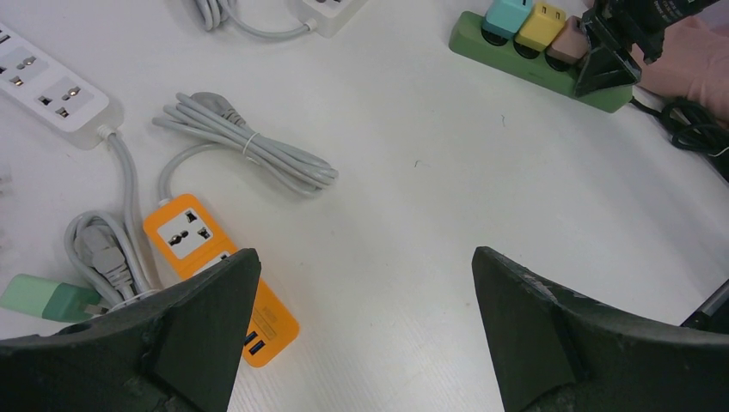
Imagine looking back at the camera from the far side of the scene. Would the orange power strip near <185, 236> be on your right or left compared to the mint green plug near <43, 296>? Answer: Left.
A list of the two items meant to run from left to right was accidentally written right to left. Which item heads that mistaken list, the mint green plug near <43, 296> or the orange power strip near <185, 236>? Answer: The orange power strip.
